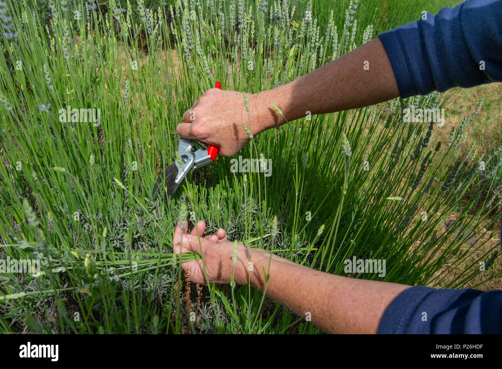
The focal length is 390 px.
The pruning shears at (187, 163): how long? ~190mm
